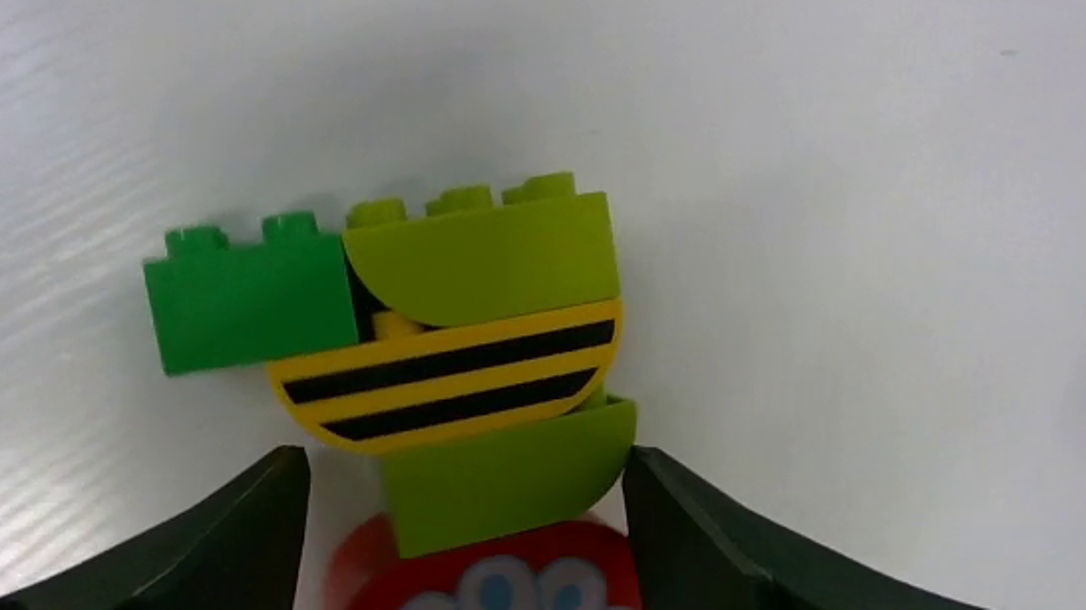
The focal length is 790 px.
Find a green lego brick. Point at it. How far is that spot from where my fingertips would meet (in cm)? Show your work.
Where the fingertips would meet: pixel (463, 475), depth ≈ 14.9 cm
Green lego brick: pixel (271, 301), depth ≈ 12.8 cm
Forward = object depth - fingertip depth = 12.8 - 14.9 = -2.1 cm
Right of the fingertips ≈ -3.1 cm
Down from the fingertips ≈ -3.1 cm
Distance = sqrt(forward^2 + right^2 + down^2) = sqrt((-2.1)^2 + (-3.1)^2 + (-3.1)^2) = 4.9 cm
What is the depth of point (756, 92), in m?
0.178
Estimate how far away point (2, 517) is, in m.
0.149
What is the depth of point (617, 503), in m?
0.176
